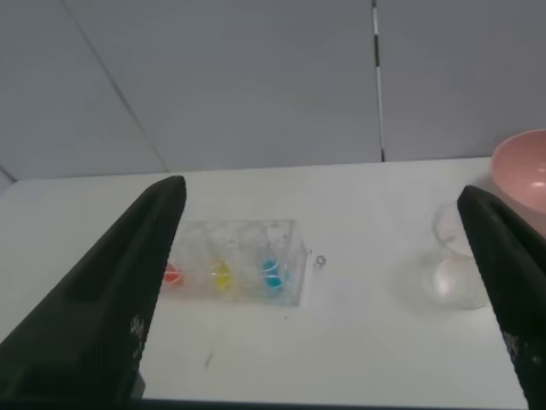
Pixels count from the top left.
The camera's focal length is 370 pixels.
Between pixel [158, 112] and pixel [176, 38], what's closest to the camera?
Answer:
Pixel [176, 38].
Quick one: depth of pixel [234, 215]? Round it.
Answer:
0.59 m.
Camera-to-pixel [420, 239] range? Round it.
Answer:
0.48 m.
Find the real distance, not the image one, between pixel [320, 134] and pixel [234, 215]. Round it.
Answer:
0.19 m.
